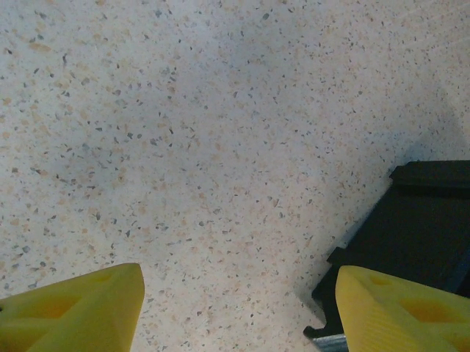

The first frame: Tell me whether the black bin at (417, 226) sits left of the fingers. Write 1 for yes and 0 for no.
0
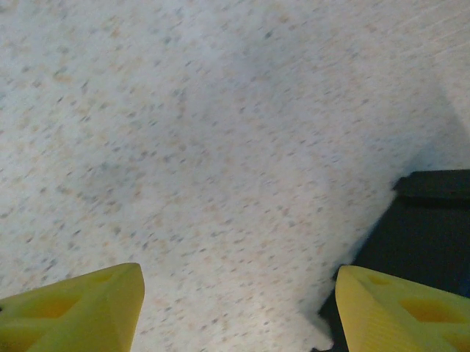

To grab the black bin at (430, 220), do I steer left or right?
Right.
